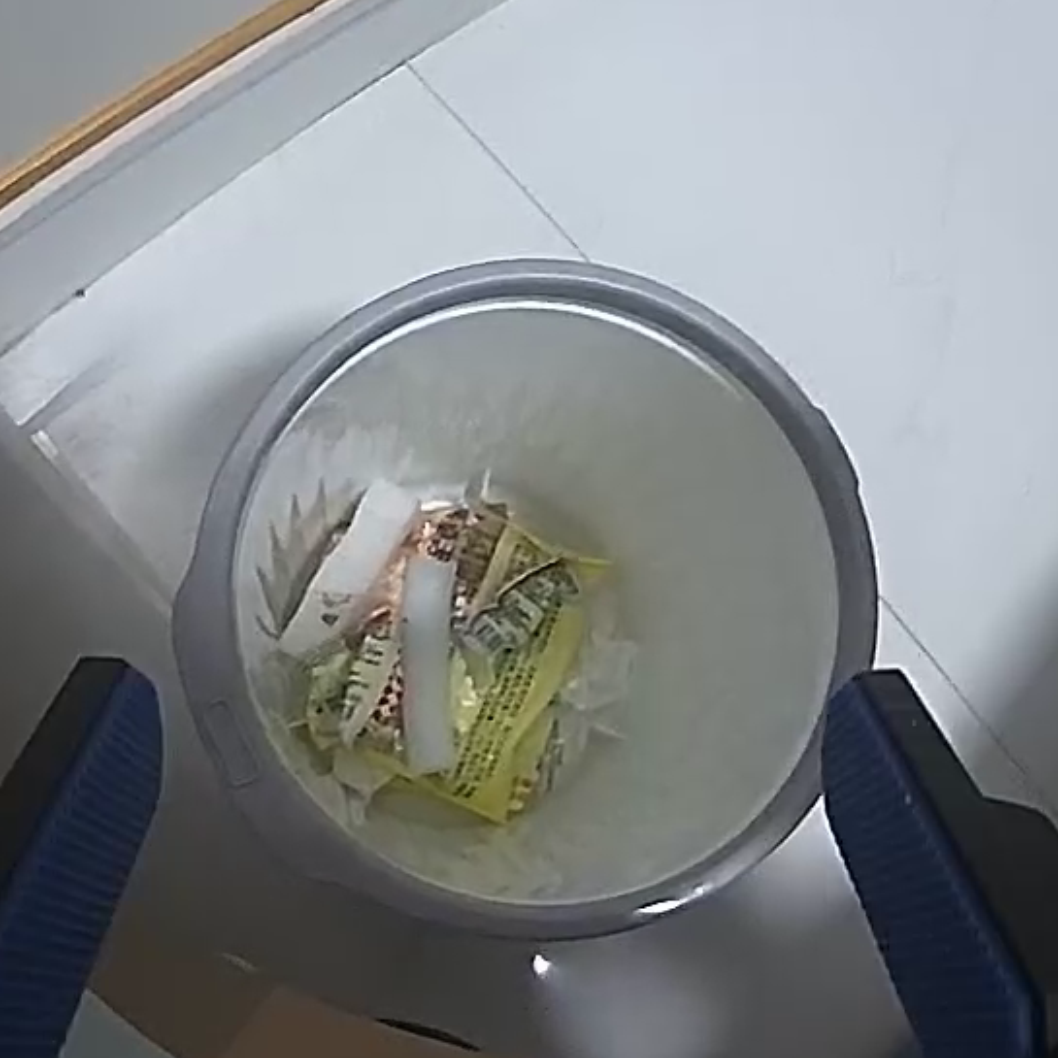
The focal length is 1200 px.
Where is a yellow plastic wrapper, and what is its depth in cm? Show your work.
Pixel: (523, 596)
Edge pixels: (400, 789), (474, 503)
Span in the image = √((474 − 400)² + (789 − 503)²) = 295 px
True span ≈ 13.0 cm
Depth = focal length × true span ÷ span in the image = 1200 × 13.0 ÷ 295 = 52.9 cm
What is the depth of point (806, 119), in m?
0.662
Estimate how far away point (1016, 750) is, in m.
0.568
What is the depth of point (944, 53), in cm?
69.4
